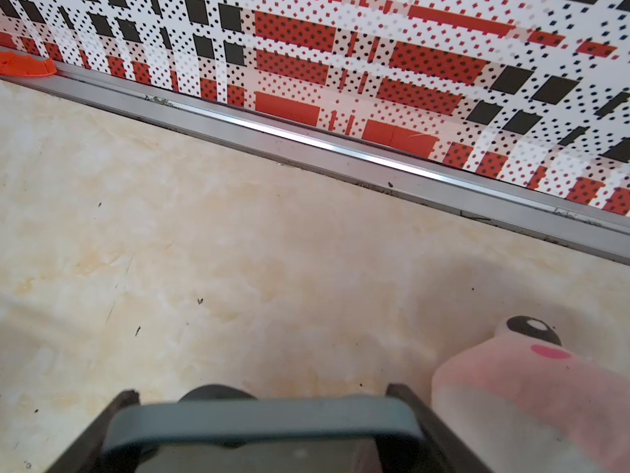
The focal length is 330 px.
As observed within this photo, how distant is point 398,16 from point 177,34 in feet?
0.64

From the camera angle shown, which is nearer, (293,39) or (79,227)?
(79,227)

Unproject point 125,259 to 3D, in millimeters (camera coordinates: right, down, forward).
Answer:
(-150, 17, 237)

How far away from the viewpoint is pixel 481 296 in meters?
0.27

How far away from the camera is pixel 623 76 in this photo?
252 mm

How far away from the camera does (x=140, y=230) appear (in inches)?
9.73

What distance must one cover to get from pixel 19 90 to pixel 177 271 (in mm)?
256

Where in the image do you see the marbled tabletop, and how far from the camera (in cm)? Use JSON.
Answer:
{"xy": [94, 247], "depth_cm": 23.6}

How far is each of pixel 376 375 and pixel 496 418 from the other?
0.07 meters

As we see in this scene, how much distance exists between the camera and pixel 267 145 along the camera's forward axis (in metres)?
0.32

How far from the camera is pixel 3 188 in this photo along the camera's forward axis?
242mm

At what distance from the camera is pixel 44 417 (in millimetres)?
190

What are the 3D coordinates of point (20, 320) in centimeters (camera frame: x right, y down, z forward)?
(-21.6, 5.8, 20.8)

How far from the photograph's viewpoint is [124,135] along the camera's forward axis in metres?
0.28

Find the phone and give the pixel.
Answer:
(259, 420)

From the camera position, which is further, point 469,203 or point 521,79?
point 469,203

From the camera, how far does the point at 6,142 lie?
10.14 inches

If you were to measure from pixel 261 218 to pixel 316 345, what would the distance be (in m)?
0.10

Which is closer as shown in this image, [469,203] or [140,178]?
[140,178]
